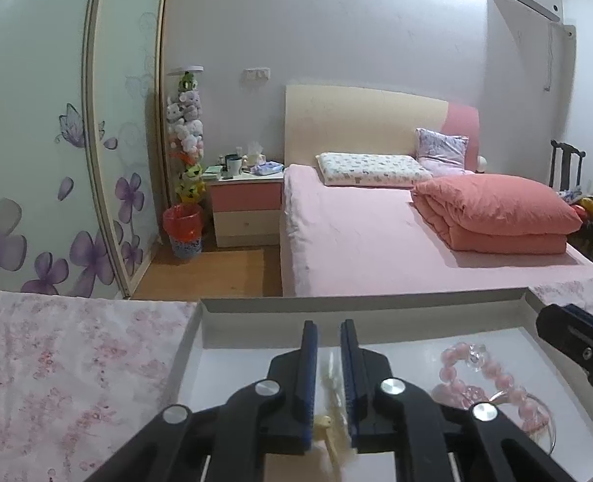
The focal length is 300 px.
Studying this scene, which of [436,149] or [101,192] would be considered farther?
[436,149]

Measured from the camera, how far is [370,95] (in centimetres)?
182.5

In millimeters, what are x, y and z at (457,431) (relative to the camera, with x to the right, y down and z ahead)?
(40, 49, 58)

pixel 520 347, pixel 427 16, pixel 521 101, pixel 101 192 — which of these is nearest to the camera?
pixel 520 347

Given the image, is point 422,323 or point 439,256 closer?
point 422,323

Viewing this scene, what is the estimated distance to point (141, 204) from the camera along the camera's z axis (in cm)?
166.8

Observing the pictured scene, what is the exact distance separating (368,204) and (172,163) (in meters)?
1.344

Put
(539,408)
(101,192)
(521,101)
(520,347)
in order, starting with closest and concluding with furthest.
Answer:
(539,408), (520,347), (101,192), (521,101)

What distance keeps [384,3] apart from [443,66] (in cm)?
65.4

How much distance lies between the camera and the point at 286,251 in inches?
49.32

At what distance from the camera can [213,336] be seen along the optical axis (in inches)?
9.29

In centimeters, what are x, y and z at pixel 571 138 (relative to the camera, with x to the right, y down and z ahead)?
(257.2, -104.8, 181.7)

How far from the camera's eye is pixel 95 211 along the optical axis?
1190 millimetres

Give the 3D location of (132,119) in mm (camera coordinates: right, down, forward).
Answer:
(-971, -708, 1458)

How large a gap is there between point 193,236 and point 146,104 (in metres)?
0.928

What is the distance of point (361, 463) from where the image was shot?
14.0 centimetres

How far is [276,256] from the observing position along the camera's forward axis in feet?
5.993

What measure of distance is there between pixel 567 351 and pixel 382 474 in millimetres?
124

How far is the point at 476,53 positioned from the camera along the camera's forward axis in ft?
5.577

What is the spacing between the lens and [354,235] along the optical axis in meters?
1.123

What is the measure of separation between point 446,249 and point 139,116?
1800mm

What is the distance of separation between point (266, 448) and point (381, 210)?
1.354 meters

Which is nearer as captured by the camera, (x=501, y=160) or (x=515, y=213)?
(x=515, y=213)
